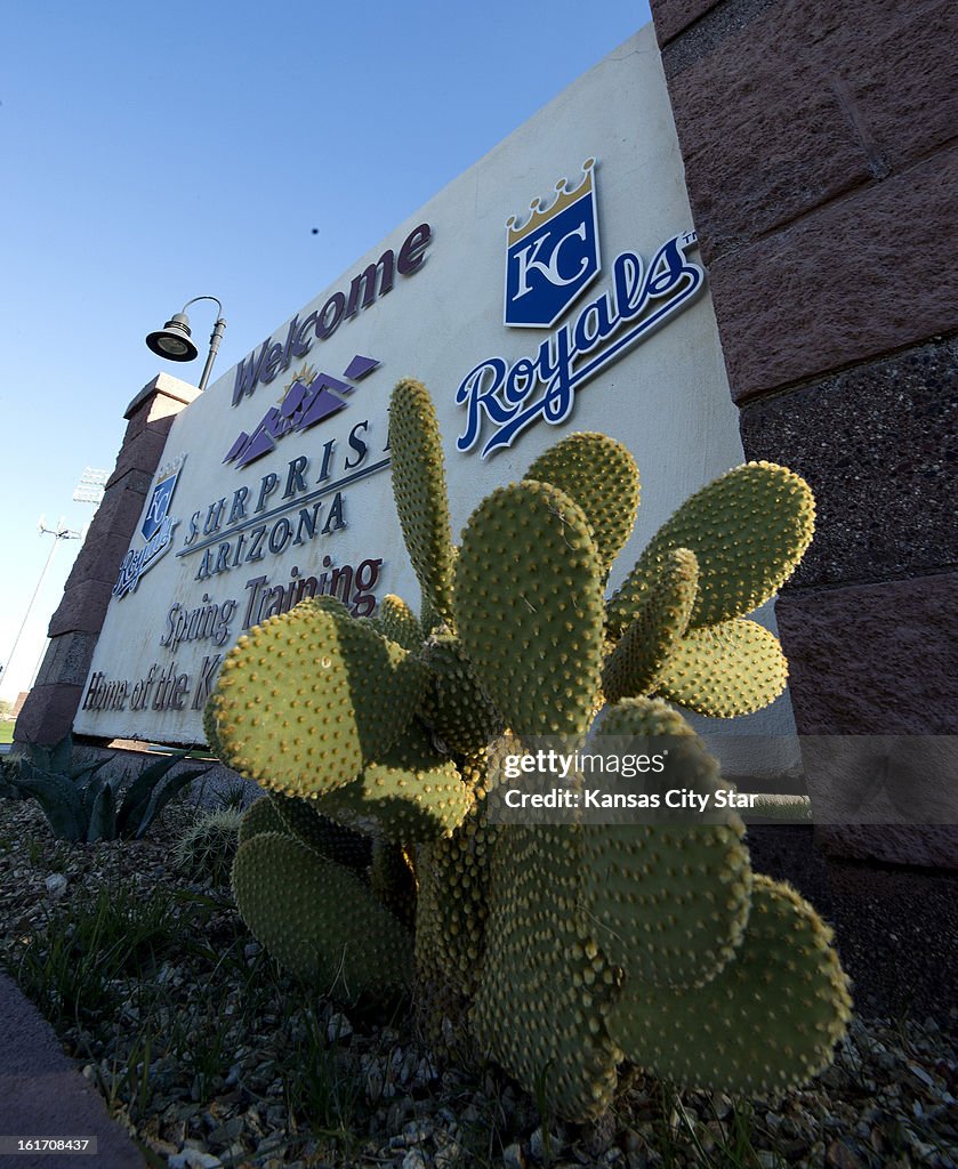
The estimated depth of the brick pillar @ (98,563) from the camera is 404.0 cm.
